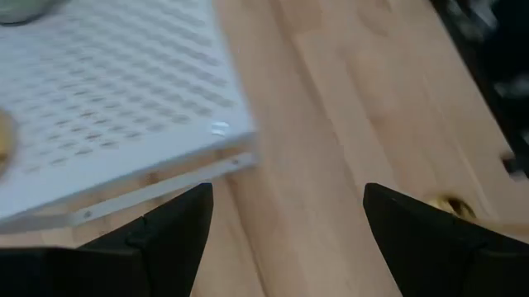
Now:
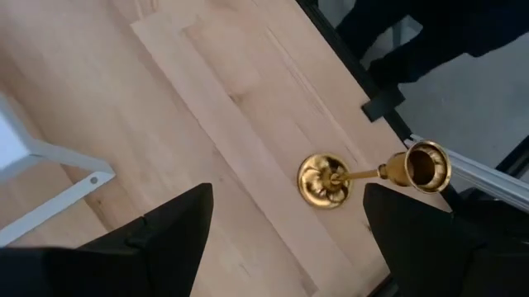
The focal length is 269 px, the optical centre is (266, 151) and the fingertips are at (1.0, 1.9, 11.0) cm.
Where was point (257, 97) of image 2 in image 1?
[394, 124]
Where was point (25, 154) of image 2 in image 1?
[252, 129]
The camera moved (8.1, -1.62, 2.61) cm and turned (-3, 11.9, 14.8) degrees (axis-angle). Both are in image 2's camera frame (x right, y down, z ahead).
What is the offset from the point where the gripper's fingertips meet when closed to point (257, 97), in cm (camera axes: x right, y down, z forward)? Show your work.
Match in image 1: (394, 124)
Lens distortion: small
With the camera's turn undone = (394, 124) rotated by (3, -11.9, -14.8) degrees = (320, 89)
Disparity in x = 320 - 257 = 63 px
Pixels from centre = 320 - 266 = 54 px
Depth = (focal length × move right - pixels from centre × move ahead) / disparity = (269 × 8.1 - 54 × 2.61) / 63 = (2178.9 - 140.94) / 63 = 2037.96 / 63 = 32.3 cm
Right of the camera = (x - centre x) × depth / focal length = (257 - 266) × 32.3 / 269 = -1.1 cm
Down from the camera = (y - centre y) × depth / focal length = (97 - 151) × 32.3 / 269 = -6.5 cm
From the fingertips = (right, down, depth) - fingertips = (-1.1, -6.5, 32.3) - (1.0, 1.9, 11.0) = (-2.1, -8.4, 21.3) cm
Is that point where the fingertips would close? no
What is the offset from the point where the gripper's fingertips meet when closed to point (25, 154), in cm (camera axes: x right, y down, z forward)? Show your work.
Match in image 1: (252, 129)
Lens distortion: small
With the camera's turn undone = (252, 129) rotated by (3, -11.9, -14.8) degrees = (188, 126)
Disparity in x = 188 - 25 = 163 px
Pixels from centre = 188 - 266 = -78 px
Depth = (focal length × move right - pixels from centre × move ahead) / disparity = (269 × 8.1 - (-78) × 2.61) / 163 = (2178.9 - (-203.58)) / 163 = 2382.48 / 163 = 14.6 cm
Right of the camera ≈ -13.3 cm
Down from the camera ≈ 0.2 cm
From the fingertips = (right, down, depth) - fingertips = (-13.3, 0.2, 14.6) - (1.0, 1.9, 11.0) = (-14.3, -1.7, 3.6) cm
Is that point where the fingertips would close? no
